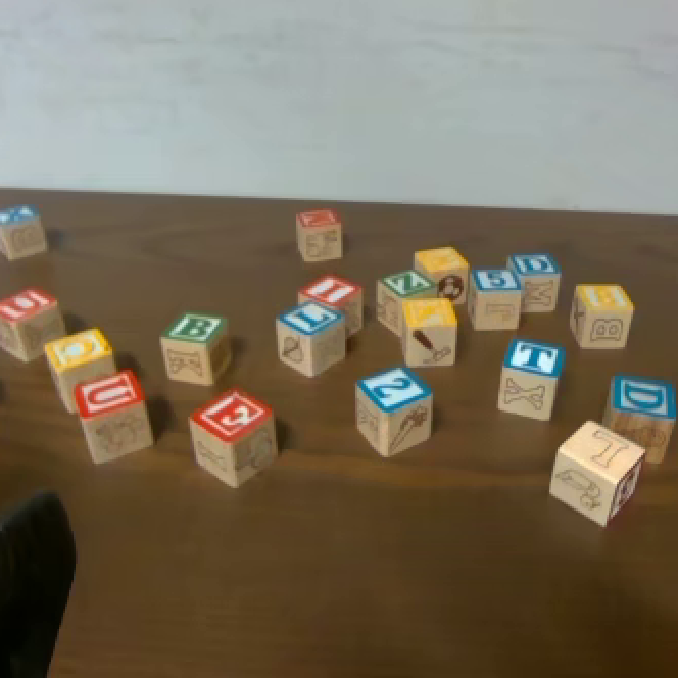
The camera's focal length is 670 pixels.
gripper to the yellow-topped cube @ (82,362): go left or go right?
1: right
2: left
Answer: 2
Work out how far left or right the red-lettered cube @ (231,423) is from the claw.
1: right: 3.1 in
2: left: 3.1 in
Answer: 2
Please report the distance between the fingertips and the blue-lettered cube @ (395,399).
1: 4.4 in
2: 9.3 in
Answer: 2
how far do the fingers have to go forward to get to the yellow-topped cube @ (82,362)
1: 15.9 in
2: 9.3 in
Answer: 2
